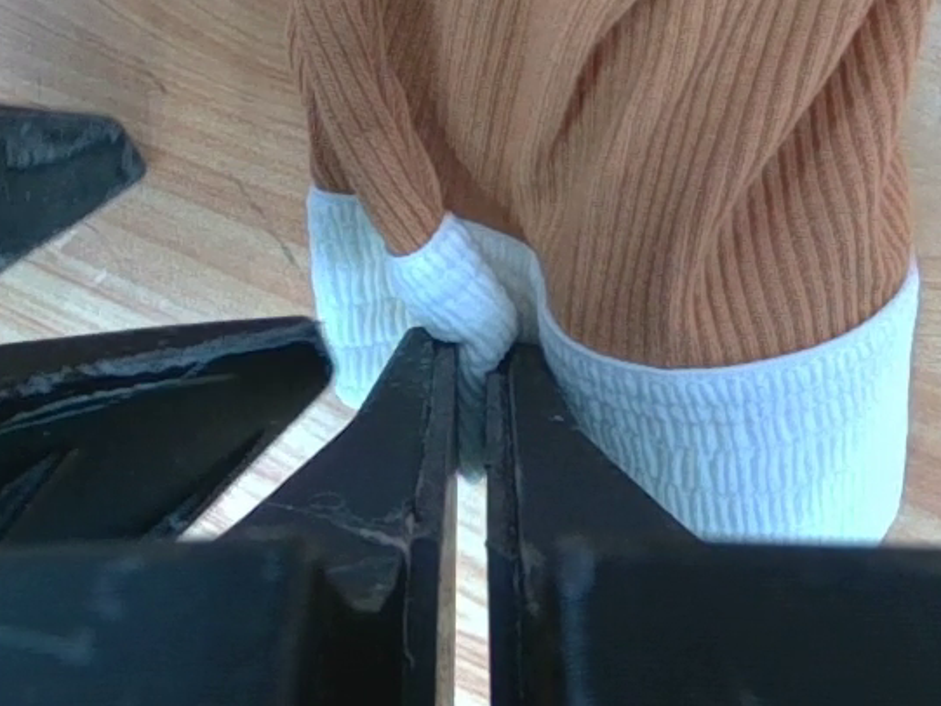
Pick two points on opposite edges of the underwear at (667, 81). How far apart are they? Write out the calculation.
Real size ≈ 6.9 cm
Opposite edges: (298, 81), (910, 81)
Size in the image = 910 − 298 = 612 px
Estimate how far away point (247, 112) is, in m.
0.161
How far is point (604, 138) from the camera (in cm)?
11.9
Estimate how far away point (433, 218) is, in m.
0.131
